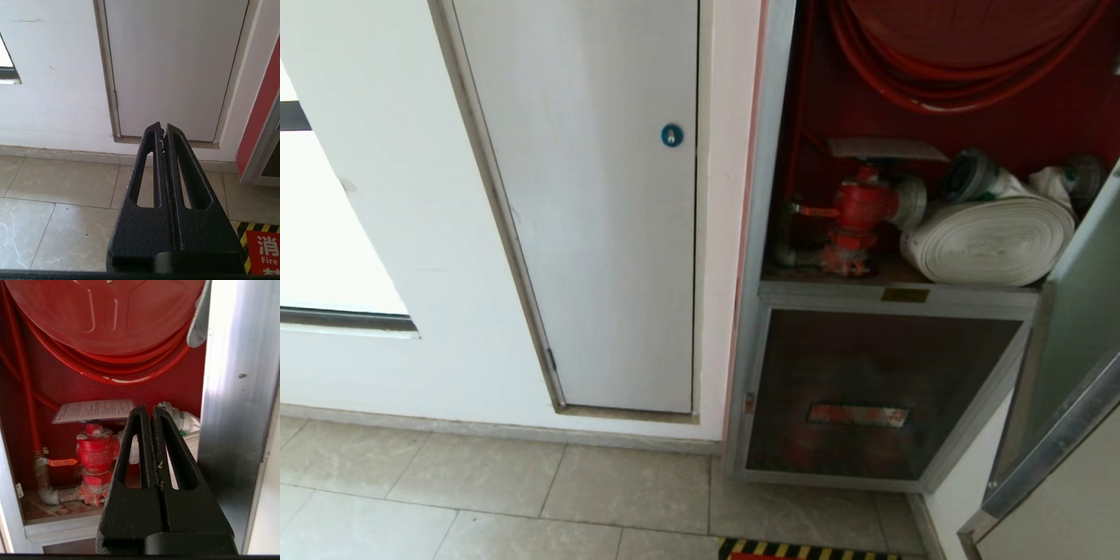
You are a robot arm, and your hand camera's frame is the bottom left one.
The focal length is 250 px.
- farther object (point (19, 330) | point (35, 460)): point (35, 460)
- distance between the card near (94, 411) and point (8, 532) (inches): 15.1
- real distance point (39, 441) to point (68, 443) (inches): 4.4
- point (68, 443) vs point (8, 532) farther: point (68, 443)
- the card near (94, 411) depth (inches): 24.9
